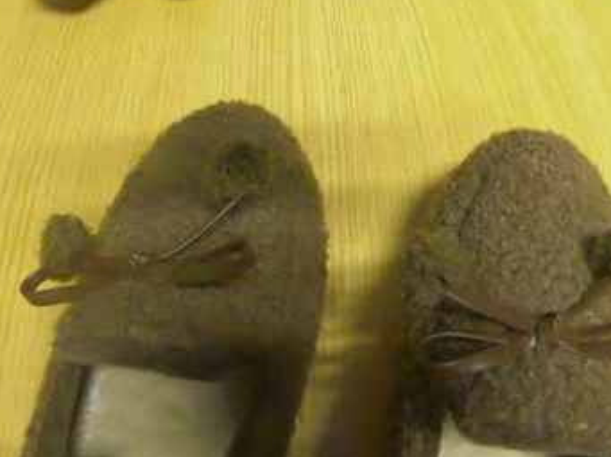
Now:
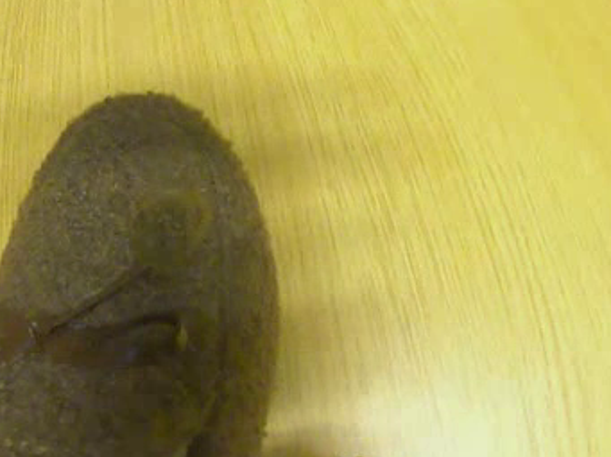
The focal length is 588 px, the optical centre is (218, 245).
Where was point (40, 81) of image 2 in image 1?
[373, 96]
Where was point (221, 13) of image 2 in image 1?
[532, 64]
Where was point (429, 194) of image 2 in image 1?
out of view
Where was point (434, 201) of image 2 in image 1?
out of view
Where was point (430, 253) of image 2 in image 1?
out of view
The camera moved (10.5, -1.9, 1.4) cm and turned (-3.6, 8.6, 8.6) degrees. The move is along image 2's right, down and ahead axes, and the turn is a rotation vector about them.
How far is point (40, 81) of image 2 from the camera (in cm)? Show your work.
In image 1: (373, 96)
Lens distortion: too large to triangulate
Depth ≈ 26.1 cm
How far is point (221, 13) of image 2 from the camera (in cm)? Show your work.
In image 1: (532, 64)
Lens distortion: too large to triangulate
Depth ≈ 26.7 cm
